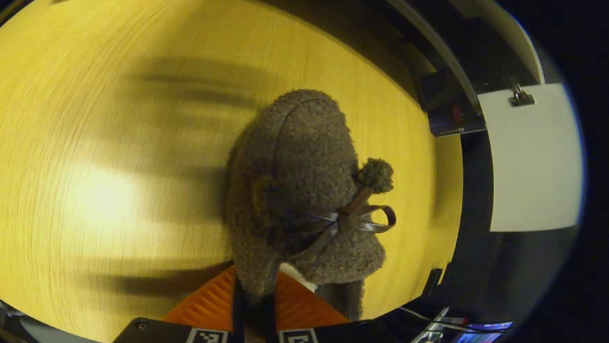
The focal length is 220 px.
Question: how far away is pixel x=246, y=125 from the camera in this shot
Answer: It's about 6.3 in away.

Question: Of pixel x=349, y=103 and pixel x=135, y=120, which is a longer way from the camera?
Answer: It would be pixel x=349, y=103.

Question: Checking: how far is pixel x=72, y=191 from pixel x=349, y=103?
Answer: The distance is about 10.9 in.

